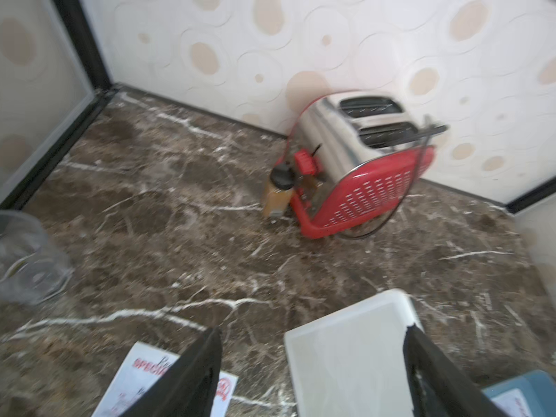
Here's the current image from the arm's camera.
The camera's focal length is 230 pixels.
> As pictured, are the gripper fingers to the right or the left of the small bottle?
right
> Alignment check: must the toaster move left or right in the picture to be in line with the fixed gripper?
left
> Would the gripper's fingertips stop short of the toaster on a forward move of 40 centimeters? True or false?
false
